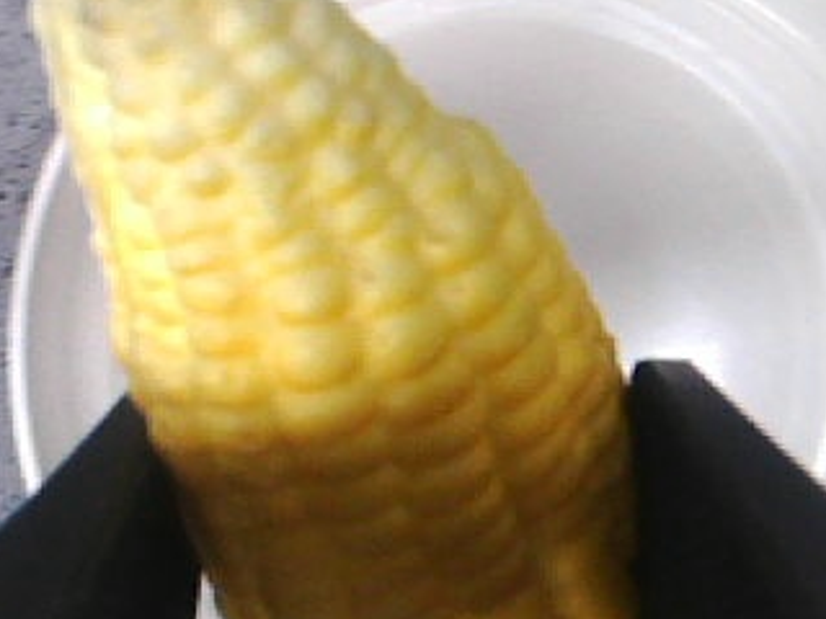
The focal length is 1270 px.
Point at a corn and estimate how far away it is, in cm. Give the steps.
Location: (362, 341)
Opposite edges: (149, 419), (565, 250)
Span in the image = √((565 − 149)² + (419 − 250)²) = 449 px
Actual span ≈ 3.7 cm
Depth = focal length × actual span / span in the image = 1270 × 3.7 / 449 = 10.5 cm
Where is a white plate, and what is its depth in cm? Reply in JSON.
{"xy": [775, 194], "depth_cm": 26.2}
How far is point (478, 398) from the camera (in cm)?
10.0
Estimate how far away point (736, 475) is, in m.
0.094
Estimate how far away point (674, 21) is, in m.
0.262
